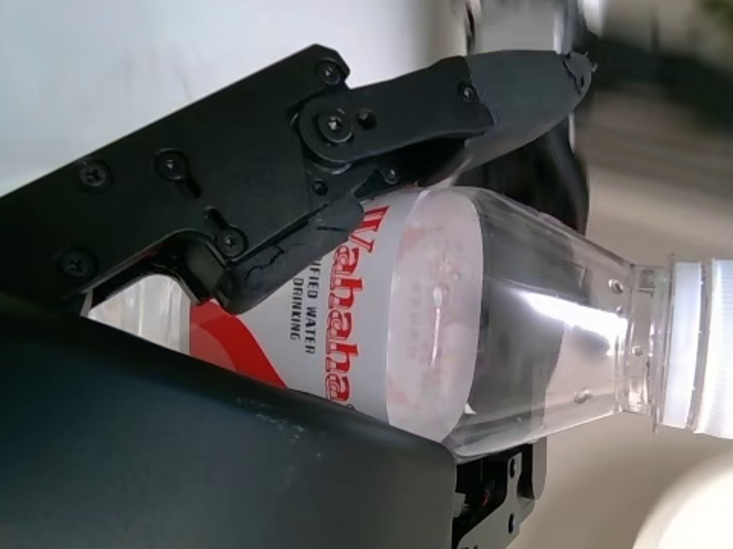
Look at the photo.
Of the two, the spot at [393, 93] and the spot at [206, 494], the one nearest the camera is the spot at [206, 494].
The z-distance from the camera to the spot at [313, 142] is 8.5 cm.
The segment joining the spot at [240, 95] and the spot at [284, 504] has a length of 5.3 cm.
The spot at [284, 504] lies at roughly 7.0 cm from the camera.
